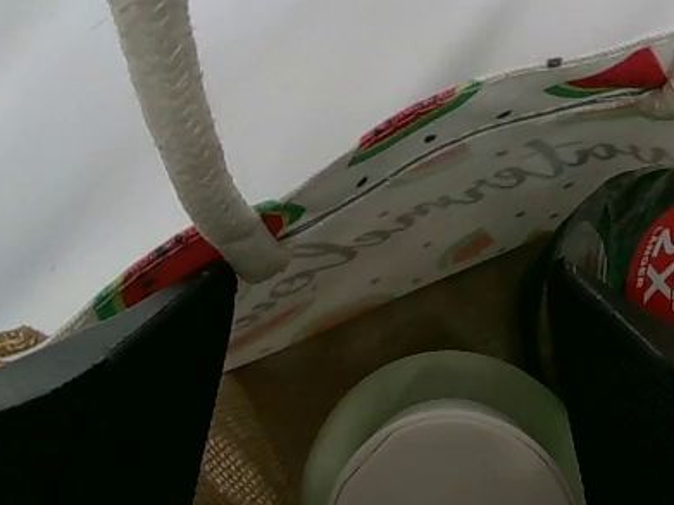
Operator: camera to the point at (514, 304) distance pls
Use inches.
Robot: 10.5 in
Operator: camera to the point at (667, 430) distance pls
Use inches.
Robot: 3.4 in
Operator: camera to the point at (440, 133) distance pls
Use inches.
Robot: 6.1 in
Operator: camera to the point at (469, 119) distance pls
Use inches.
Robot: 6.0 in
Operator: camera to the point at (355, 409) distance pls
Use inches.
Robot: 5.7 in
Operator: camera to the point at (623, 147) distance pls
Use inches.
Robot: 7.0 in
